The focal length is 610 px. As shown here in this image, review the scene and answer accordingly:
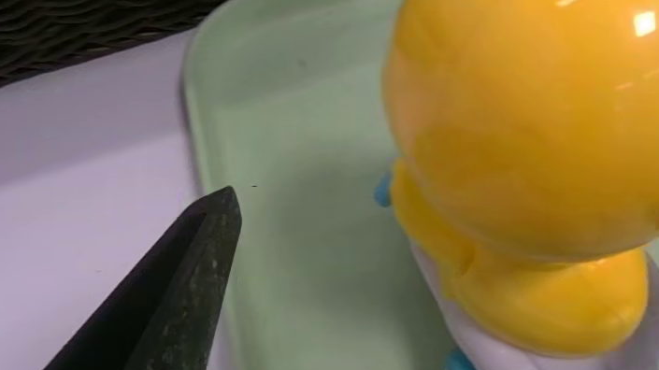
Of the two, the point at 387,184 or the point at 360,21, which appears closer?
the point at 387,184

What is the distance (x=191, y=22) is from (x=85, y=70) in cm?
4.4

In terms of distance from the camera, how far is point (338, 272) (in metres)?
0.177

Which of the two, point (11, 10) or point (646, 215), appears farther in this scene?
point (11, 10)

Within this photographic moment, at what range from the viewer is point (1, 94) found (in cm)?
24.8

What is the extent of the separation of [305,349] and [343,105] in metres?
0.086

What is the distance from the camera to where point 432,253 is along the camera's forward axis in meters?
0.126

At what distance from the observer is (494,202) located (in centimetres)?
7.7

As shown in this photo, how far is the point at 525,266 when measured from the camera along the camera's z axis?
0.361 feet

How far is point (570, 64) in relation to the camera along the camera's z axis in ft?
0.209

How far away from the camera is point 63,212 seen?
21.2cm

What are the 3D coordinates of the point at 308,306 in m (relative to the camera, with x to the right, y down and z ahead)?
(-0.006, 0.035, 0.173)

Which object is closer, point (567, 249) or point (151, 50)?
point (567, 249)

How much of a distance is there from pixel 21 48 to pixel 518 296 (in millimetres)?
194

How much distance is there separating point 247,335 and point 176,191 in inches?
2.43

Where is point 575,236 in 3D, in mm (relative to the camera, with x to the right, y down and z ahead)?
(32, 7, 75)

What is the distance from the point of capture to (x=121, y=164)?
0.717 feet

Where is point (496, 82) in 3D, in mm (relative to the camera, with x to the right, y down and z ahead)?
(19, -12, 68)

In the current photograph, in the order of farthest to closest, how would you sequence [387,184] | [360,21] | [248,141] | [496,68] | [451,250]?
[360,21]
[248,141]
[387,184]
[451,250]
[496,68]

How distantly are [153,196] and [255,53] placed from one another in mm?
64

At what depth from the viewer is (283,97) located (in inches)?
8.57

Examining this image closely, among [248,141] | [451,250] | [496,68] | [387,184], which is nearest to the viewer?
[496,68]

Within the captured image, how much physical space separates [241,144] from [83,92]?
2.82 inches
